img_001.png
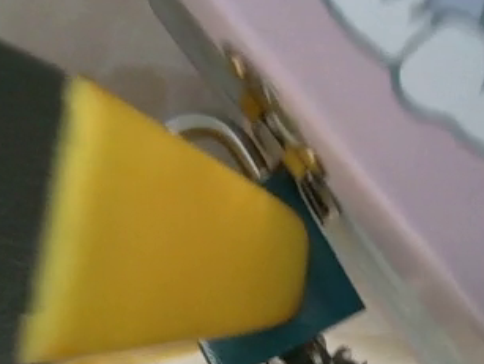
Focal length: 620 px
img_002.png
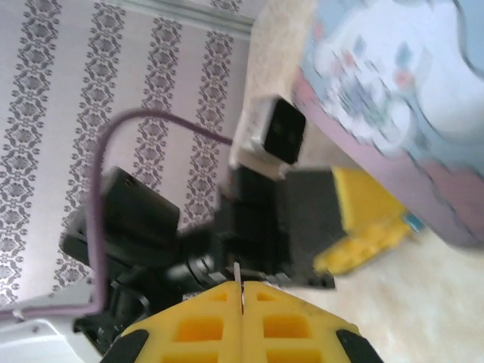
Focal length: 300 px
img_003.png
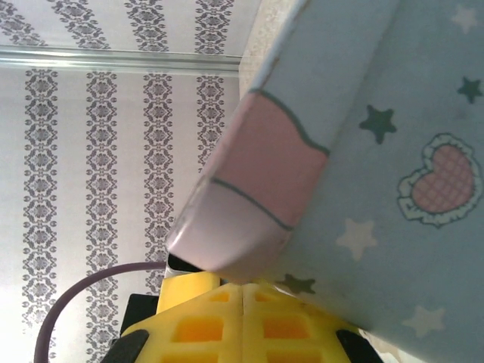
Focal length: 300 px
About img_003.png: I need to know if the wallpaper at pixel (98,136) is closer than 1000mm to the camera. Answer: yes
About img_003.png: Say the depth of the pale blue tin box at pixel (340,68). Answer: Roughly 53mm from the viewpoint.
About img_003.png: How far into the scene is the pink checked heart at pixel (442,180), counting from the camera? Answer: 59mm, roughly.
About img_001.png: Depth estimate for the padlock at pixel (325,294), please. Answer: Somewhere near 91mm.
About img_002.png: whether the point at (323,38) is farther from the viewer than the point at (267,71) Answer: no
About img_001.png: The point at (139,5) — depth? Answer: The depth is 213mm.
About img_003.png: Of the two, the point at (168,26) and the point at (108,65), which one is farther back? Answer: The more distant is the point at (108,65).
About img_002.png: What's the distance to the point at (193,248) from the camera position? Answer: 221mm or so.
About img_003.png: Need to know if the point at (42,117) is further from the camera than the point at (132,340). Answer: yes
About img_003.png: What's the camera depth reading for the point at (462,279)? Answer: Somewhere near 62mm.
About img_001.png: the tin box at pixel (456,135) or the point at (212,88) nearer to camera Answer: Going with the tin box at pixel (456,135).
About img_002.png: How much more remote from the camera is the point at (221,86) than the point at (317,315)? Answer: 695mm, approximately.
